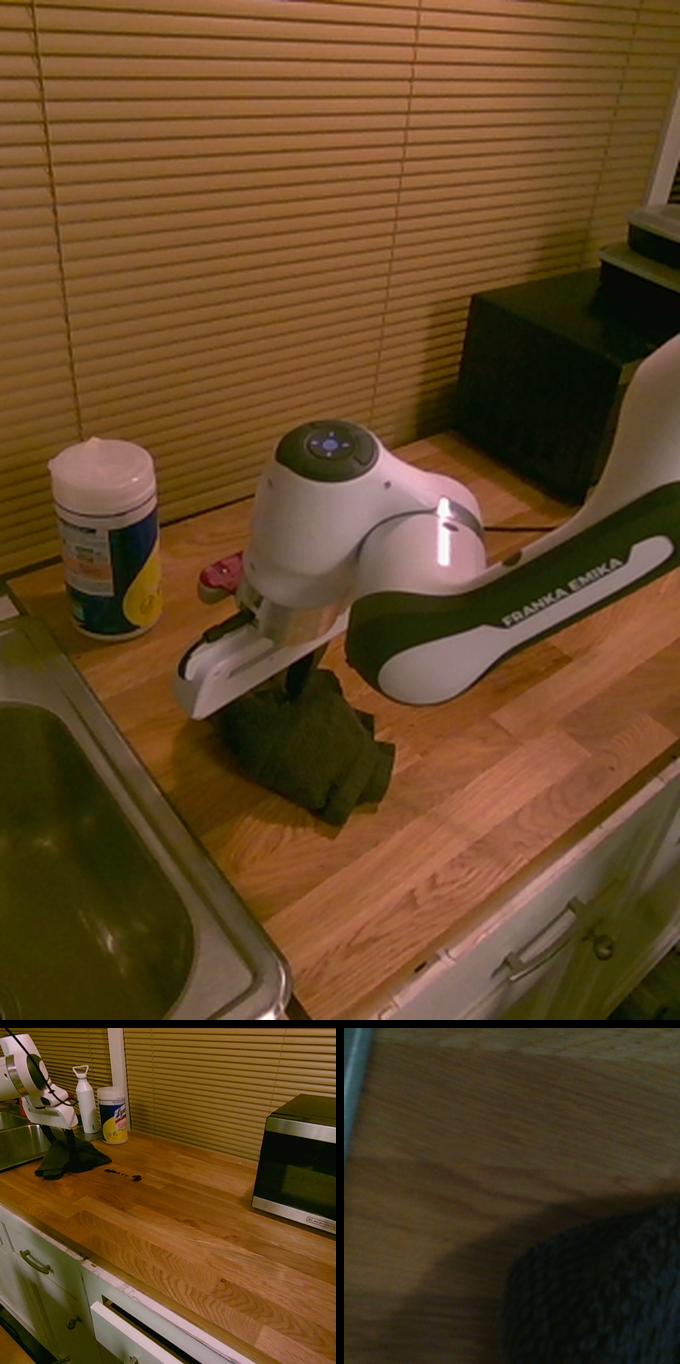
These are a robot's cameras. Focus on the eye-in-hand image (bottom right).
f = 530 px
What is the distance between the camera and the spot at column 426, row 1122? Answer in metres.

about 0.226 metres

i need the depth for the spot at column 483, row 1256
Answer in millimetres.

about 211 millimetres

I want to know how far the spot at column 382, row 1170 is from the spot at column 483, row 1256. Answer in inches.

about 2.2 inches

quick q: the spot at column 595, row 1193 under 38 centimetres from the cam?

yes

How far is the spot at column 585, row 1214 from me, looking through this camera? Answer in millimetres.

about 216 millimetres

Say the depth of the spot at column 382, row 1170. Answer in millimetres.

about 220 millimetres

